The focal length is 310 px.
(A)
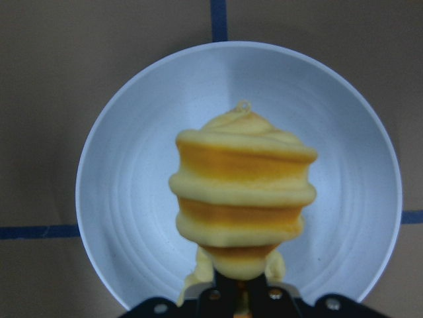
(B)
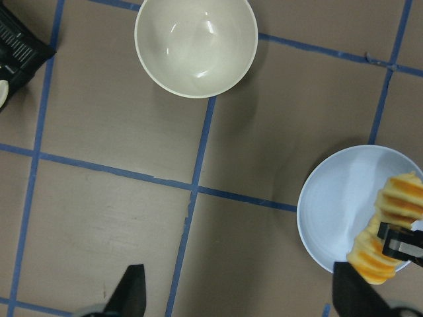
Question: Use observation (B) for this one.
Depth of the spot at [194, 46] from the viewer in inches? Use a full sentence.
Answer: The spot at [194, 46] sits 17.0 in from the camera.

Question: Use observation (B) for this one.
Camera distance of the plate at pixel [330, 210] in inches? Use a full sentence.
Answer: From the lens, the plate at pixel [330, 210] is about 18.2 in away.

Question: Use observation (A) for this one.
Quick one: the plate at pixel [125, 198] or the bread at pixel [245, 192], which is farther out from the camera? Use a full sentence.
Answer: Comparing the plate at pixel [125, 198] and the bread at pixel [245, 192], the more distant object is the plate.

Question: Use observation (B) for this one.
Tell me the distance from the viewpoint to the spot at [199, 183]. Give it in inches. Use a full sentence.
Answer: From the lens, the spot at [199, 183] is about 18.1 in away.

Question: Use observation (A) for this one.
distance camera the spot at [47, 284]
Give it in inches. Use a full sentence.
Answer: Along the camera's viewing axis, the spot at [47, 284] is 9.4 in out.

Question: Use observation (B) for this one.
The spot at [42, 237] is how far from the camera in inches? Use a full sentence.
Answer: In camera coordinates, the spot at [42, 237] has a depth of 18.3 in.

